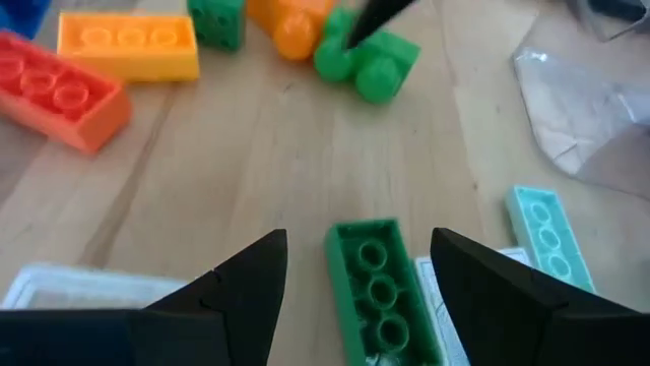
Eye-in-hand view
Prompt: To get rid of the orange brick at x=59, y=98 with a single half-width crop, which side should I cut away, left or right? Format: JSON
Response: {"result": "left"}

Prompt: Which side of the orange brick at x=59, y=98, right or left in the camera view, faces away from the green brick at x=384, y=323? Format: JSON
Response: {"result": "left"}

